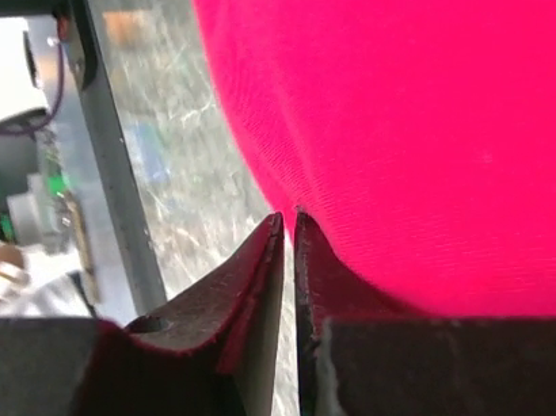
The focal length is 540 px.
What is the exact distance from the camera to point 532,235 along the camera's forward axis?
0.092 metres

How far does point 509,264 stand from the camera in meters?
0.097

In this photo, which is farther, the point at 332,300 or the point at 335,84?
the point at 335,84

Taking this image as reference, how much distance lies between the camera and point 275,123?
146mm

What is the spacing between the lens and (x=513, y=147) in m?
0.093

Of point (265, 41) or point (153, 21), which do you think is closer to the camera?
point (265, 41)

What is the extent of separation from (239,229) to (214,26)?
0.095 metres

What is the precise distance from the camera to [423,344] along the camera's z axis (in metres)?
0.034

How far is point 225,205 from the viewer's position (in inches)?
9.56

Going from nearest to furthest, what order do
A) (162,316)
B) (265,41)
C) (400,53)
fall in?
(162,316), (400,53), (265,41)

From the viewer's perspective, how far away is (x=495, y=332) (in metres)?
0.034

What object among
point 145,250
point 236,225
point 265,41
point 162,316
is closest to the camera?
point 162,316

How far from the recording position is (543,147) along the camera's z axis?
0.088 metres

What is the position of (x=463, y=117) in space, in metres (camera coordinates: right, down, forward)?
(0.036, -0.017, 0.100)

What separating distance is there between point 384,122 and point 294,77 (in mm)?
30

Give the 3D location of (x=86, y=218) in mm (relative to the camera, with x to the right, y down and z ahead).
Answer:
(-257, 13, 734)

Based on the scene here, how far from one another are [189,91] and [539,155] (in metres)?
0.191

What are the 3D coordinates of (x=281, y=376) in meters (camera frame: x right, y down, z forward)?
(0.002, 0.070, 0.230)

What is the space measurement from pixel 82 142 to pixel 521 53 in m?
0.567

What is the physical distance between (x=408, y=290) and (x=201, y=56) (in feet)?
0.500

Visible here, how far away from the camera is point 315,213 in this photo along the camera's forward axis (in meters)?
0.138

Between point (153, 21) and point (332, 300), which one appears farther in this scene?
point (153, 21)

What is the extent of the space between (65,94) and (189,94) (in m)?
0.429
